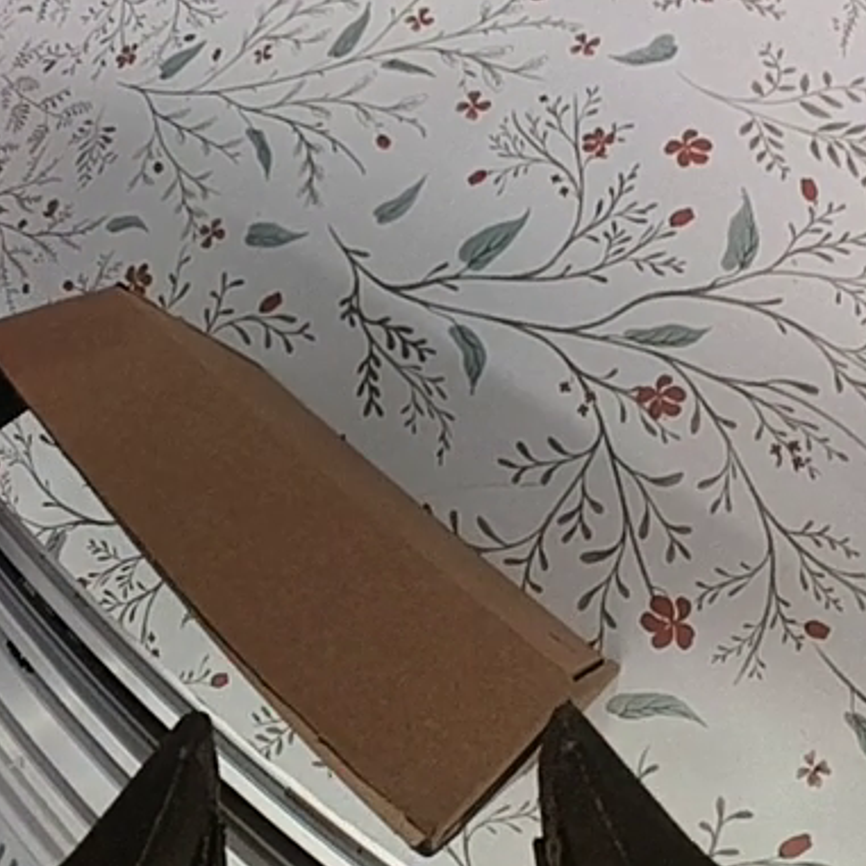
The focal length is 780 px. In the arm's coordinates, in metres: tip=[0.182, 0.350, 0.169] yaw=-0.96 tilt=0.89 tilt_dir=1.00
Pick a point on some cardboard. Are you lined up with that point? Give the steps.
Cardboard: at (396, 651)
Where the gripper would land if it went straight down: (494, 704)
Gap right in the picture: about -0.020 m
Gap up in the picture: about 0.012 m
Picture right, in the arm's axes = (cos(yaw), sin(yaw)) = (cos(-0.96), sin(-0.96)) = (0.574, -0.819)
Picture up, in the arm's axes = (-sin(yaw), cos(yaw)) = (0.819, 0.574)
Move = gap right * picture right + gap up * picture up = -0.020 * (0.574, -0.819) + 0.012 * (0.819, 0.574) = (-0.002, 0.023) m
Target = tip + move = (0.182, 0.350) + (-0.002, 0.023) = (0.180, 0.373) m
Distance to move = sqrt((-0.002)^2 + 0.023^2) = 0.023 m
Lined up (within 0.02 m)? 0.023 >= 0.02, so no
